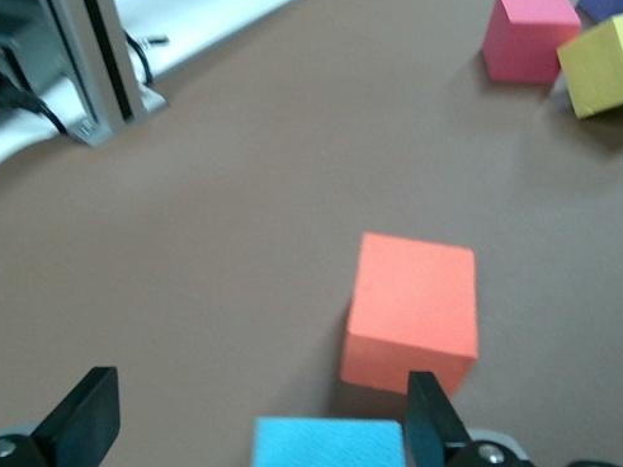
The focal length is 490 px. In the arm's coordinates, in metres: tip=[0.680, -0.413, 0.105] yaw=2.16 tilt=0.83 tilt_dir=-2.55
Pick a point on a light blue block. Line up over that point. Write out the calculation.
Light blue block: at (311, 463)
Going straight down, the gripper lands at: (271, 442)
Error right in the picture ~ 0.016 m
Error up in the picture ~ -0.009 m
Picture right, in the arm's axes = (cos(yaw), sin(yaw)) = (cos(2.16), sin(2.16)) = (-0.556, 0.831)
Picture up, in the arm's axes = (-sin(yaw), cos(yaw)) = (-0.831, -0.556)
Move = error right * picture right + error up * picture up = 0.016 * (-0.556, 0.831) + (-0.009) * (-0.831, -0.556) = (-0.001, 0.018) m
Goal = tip + move = (0.680, -0.413) + (-0.001, 0.018) = (0.679, -0.395) m
Distance to move = sqrt((-0.001)**2 + 0.018**2) = 0.018 m
Lined up to begin with (within 0.02 m)? 0.018 < 0.02, so yes
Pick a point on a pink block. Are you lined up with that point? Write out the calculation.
Pink block: at (532, 23)
Going straight down, the gripper lands at: (271, 442)
Error right in the picture ~ 0.220 m
Error up in the picture ~ 0.335 m
Picture right, in the arm's axes = (cos(yaw), sin(yaw)) = (cos(2.16), sin(2.16)) = (-0.556, 0.831)
Picture up, in the arm's axes = (-sin(yaw), cos(yaw)) = (-0.831, -0.556)
Move = error right * picture right + error up * picture up = 0.220 * (-0.556, 0.831) + 0.335 * (-0.831, -0.556) = (-0.401, -0.003) m
Goal = tip + move = (0.680, -0.413) + (-0.401, -0.003) = (0.279, -0.416) m
Distance to move = sqrt((-0.401)**2 + (-0.003)**2) = 0.401 m
Lined up (within 0.02 m)? 0.401 >= 0.02, so no
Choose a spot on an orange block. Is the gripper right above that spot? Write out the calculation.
Orange block: at (413, 311)
Going straight down, the gripper lands at: (271, 442)
Error right in the picture ~ 0.067 m
Error up in the picture ~ 0.060 m
Picture right, in the arm's axes = (cos(yaw), sin(yaw)) = (cos(2.16), sin(2.16)) = (-0.556, 0.831)
Picture up, in the arm's axes = (-sin(yaw), cos(yaw)) = (-0.831, -0.556)
Move = error right * picture right + error up * picture up = 0.067 * (-0.556, 0.831) + 0.060 * (-0.831, -0.556) = (-0.087, 0.022) m
Goal = tip + move = (0.680, -0.413) + (-0.087, 0.022) = (0.593, -0.391) m
Distance to move = sqrt((-0.087)**2 + 0.022**2) = 0.090 m
Lined up (within 0.02 m)? 0.090 >= 0.02, so no
